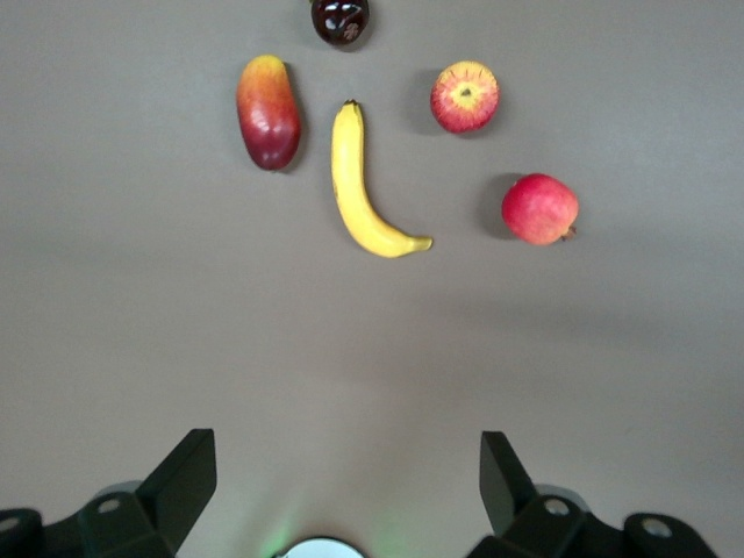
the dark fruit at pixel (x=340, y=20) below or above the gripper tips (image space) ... above
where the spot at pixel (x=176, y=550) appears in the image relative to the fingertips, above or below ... below
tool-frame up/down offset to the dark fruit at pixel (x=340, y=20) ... up 12.0 in
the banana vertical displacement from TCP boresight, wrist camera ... up 3.3 in
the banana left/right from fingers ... right 0.5 in
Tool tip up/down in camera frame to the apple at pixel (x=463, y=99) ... up
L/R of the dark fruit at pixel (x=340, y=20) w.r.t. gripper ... left
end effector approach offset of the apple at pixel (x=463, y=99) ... 12.2 in
